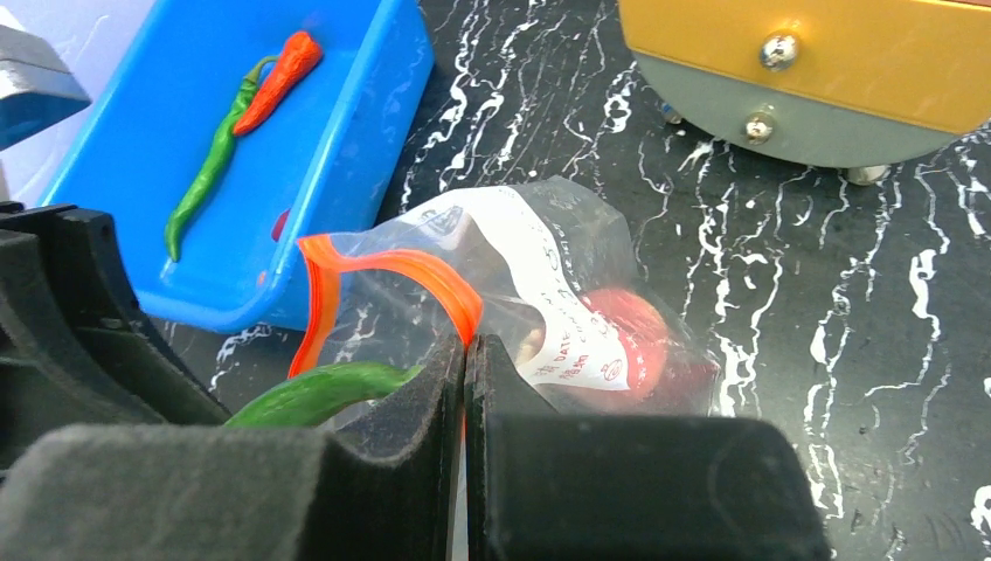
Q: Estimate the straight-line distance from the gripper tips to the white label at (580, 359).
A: The distance from the fingertips to the white label at (580, 359) is 3.8 cm.
